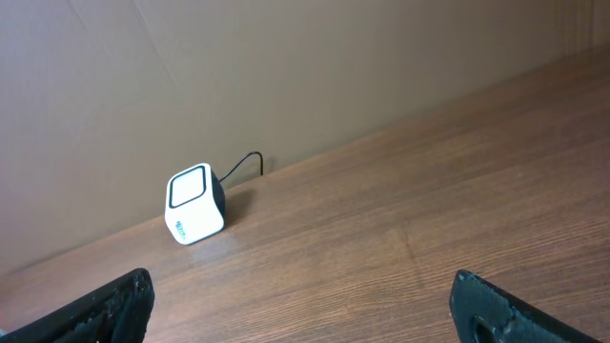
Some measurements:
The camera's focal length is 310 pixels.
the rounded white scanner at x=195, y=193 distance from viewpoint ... 52.0cm
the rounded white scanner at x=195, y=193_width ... 10.3cm
